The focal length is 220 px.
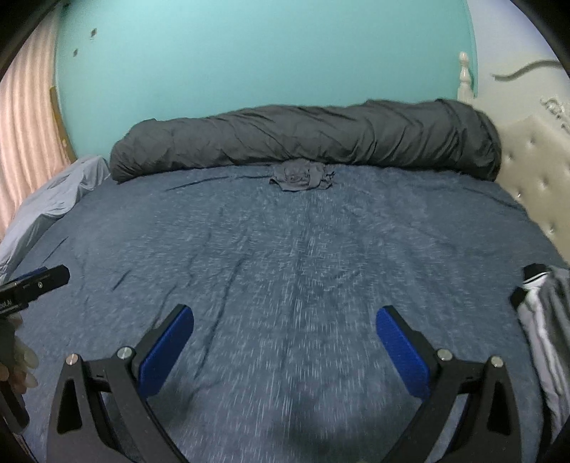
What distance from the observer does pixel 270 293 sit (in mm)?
341

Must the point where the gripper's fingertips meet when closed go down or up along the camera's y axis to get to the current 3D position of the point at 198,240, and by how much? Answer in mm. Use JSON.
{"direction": "up", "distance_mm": 46}

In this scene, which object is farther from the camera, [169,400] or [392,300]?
[392,300]

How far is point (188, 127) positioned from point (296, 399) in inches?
39.12

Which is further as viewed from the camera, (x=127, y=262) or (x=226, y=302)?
(x=127, y=262)

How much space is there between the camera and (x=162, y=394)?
21.0 centimetres

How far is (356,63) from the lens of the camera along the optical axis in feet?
2.218

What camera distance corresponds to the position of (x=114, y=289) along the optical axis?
0.351m

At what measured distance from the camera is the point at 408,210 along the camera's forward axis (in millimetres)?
482

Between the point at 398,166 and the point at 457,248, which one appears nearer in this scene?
the point at 457,248

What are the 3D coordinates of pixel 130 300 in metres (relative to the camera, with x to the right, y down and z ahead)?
(-0.293, 0.105, 0.331)

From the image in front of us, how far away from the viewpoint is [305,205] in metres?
0.535

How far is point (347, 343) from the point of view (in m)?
0.265

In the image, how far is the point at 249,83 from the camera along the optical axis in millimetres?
810

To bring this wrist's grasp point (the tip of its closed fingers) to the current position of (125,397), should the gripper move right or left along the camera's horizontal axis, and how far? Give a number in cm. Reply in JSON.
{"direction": "left", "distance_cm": 5.3}

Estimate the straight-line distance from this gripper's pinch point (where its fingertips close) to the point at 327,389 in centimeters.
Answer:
17.2

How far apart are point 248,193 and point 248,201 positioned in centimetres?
4.6

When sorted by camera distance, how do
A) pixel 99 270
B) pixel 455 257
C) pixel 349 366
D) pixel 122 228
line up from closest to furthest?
pixel 349 366, pixel 455 257, pixel 99 270, pixel 122 228

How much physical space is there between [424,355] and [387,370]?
0.694 ft

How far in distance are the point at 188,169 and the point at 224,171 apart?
18.9 centimetres

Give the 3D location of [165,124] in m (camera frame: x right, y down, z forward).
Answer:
(-0.574, -0.581, 0.823)

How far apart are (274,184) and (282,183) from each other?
0.024 m

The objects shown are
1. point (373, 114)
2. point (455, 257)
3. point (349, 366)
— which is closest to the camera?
point (349, 366)

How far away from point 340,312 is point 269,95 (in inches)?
37.96

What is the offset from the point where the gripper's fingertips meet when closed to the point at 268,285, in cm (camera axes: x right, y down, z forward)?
(-2.8, 2.8, 22.6)

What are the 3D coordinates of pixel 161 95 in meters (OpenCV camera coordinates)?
(-0.683, -0.828, 0.853)

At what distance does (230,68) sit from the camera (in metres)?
0.763
